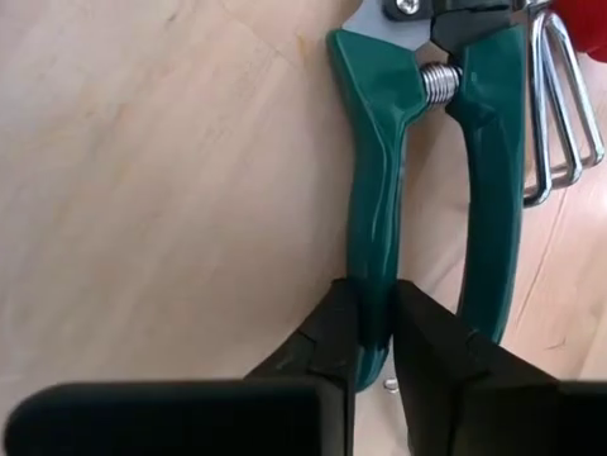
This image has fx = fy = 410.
The shears seen at column 371, row 274 have a depth from the camera of 8.9 centimetres.
The 3D distance between the surface at column 315, row 275 and the surface at column 374, row 233 comes to 1.8 centimetres.
In this photo, of the surface at column 520, row 319 and the surface at column 374, row 233, the one closer to the camera is the surface at column 374, row 233.
Looking at the surface at column 315, row 275 and the surface at column 0, row 88, what sits nearer the lens is the surface at column 0, row 88.
The distance between the lens and the surface at column 149, row 336 is 7.9 centimetres.
The segment joining the surface at column 0, row 88 and the surface at column 397, row 61 has a length of 7.0 centimetres.
The distance from the camera to the surface at column 397, row 61 comes out to 8.4 centimetres.
